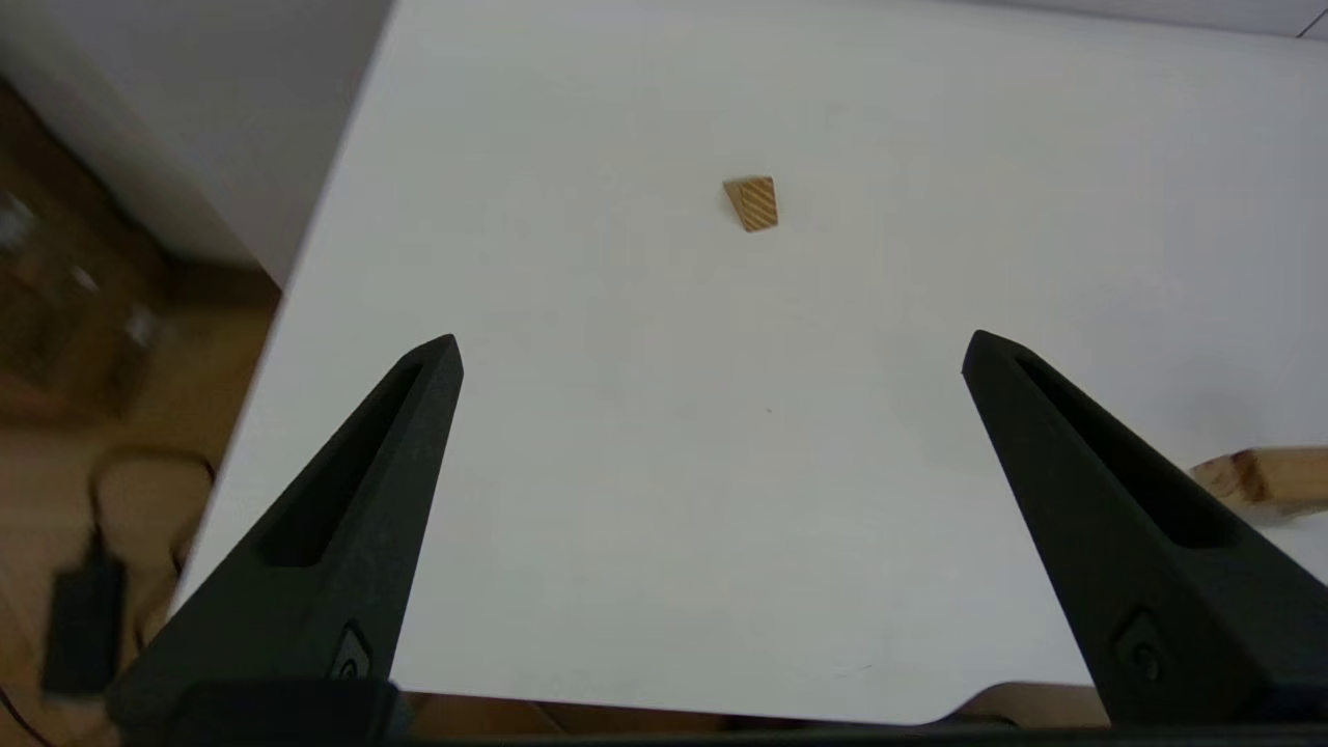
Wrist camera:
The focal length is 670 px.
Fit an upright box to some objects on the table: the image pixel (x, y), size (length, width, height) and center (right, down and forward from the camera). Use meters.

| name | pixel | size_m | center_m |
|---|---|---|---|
| wooden block | [752, 198] | [0.037, 0.028, 0.021] | [0.064, -0.122, 0.474] |

